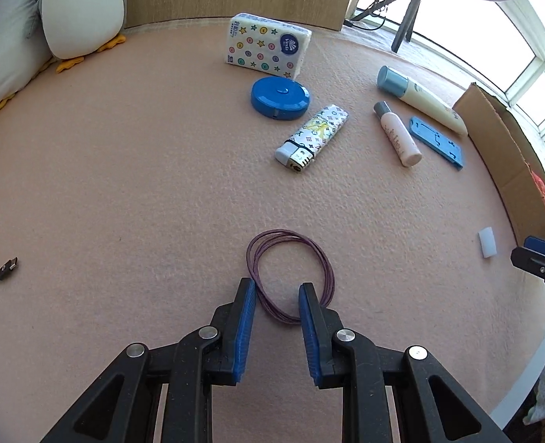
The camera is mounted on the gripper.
Measured in 3D, the distance from the point at (323, 394) to the point at (346, 204) is 4.8 inches.
The range from the camera to the point at (374, 183) is 6.7 inches.
The range from the camera to the point at (243, 257) is 5.2 inches.
From the lens, the point at (452, 213) is about 7.0 inches away.
Looking through the camera, the point at (346, 204) is about 6.2 inches away.
